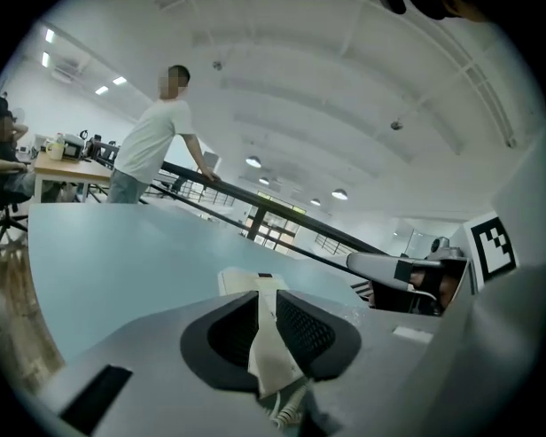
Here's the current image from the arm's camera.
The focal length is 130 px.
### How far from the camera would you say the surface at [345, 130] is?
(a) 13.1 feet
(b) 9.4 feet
b

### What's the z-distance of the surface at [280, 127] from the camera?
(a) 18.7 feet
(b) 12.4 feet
b

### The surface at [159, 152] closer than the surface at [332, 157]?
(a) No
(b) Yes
b

